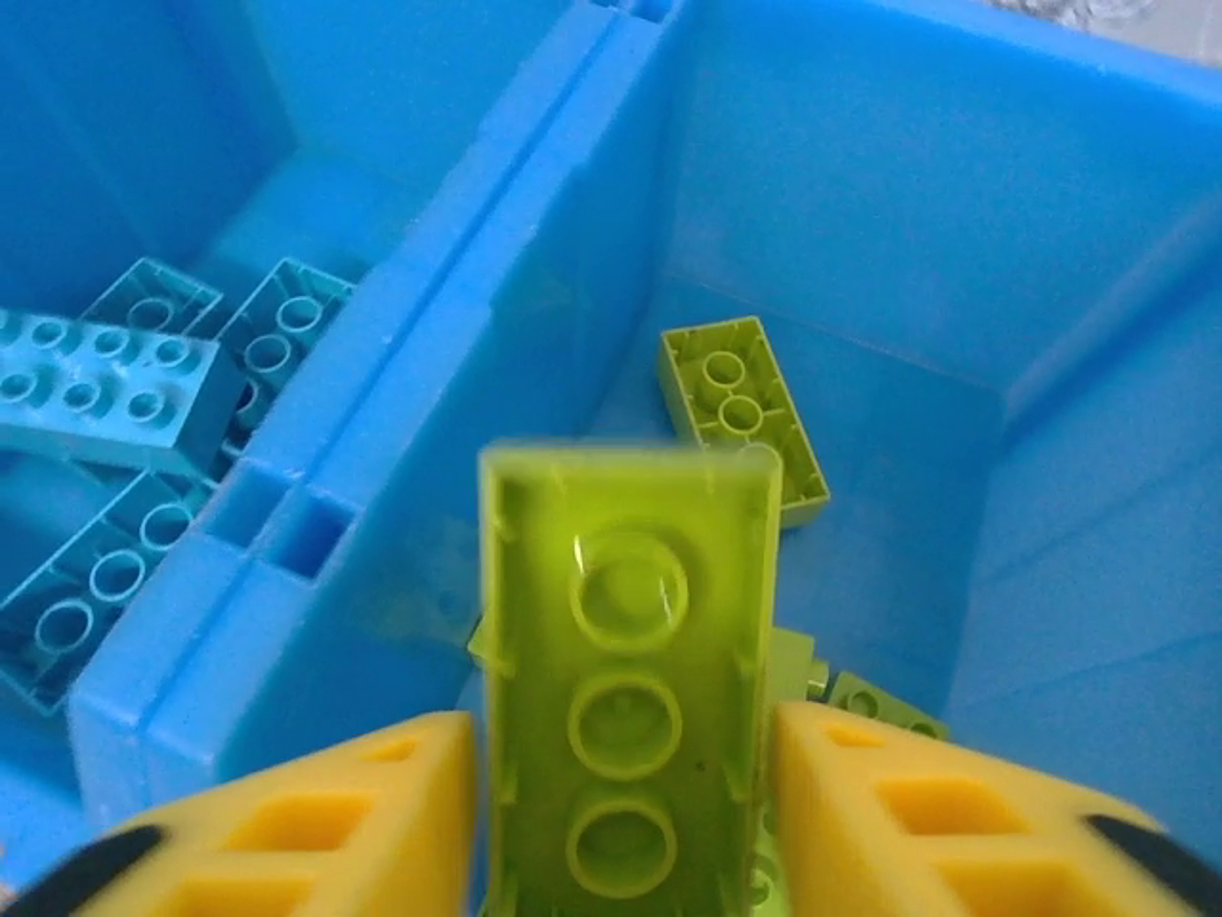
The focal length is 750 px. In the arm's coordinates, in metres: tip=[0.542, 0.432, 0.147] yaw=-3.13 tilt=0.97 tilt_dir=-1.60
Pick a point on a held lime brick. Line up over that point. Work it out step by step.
Held lime brick: at (627, 669)
Where the gripper would land: (622, 741)
Offset right in the image ≈ 0.000 m
Offset up in the image ≈ 0.006 m
Image right, in the arm's axes = (cos(yaw), sin(yaw)) = (cos(-3.13), sin(-3.13)) = (-1.000, -0.012)
Image up, in the arm's axes = (-sin(yaw), cos(yaw)) = (0.012, -1.000)
Move = offset right × image right + offset up × image up = 0.000 × (-1.000, -0.012) + 0.006 × (0.012, -1.000) = (0.000, -0.006) m
Goal = tip + move = (0.542, 0.432) + (0.000, -0.006) = (0.542, 0.426) m
Length of the move = √(0.000² + (-0.006)²) = 0.006 m
Lined up before the move (within 0.02 m)? 0.006 < 0.02, so yes
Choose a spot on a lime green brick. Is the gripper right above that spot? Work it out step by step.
Lime green brick: at (745, 413)
Where the gripper would land: (622, 741)
Offset right in the image ≈ 0.043 m
Offset up in the image ≈ 0.106 m
Image right, in the arm's axes = (cos(yaw), sin(yaw)) = (cos(-3.13), sin(-3.13)) = (-1.000, -0.012)
Image up, in the arm's axes = (-sin(yaw), cos(yaw)) = (0.012, -1.000)
Move = offset right × image right + offset up × image up = 0.043 × (-1.000, -0.012) + 0.106 × (0.012, -1.000) = (-0.042, -0.107) m
Goal = tip + move = (0.542, 0.432) + (-0.042, -0.107) = (0.500, 0.325) m
Length of the move = √((-0.042)² + (-0.107)²) = 0.115 m
Lined up (within 0.02 m)? 0.115 ≥ 0.02, so no
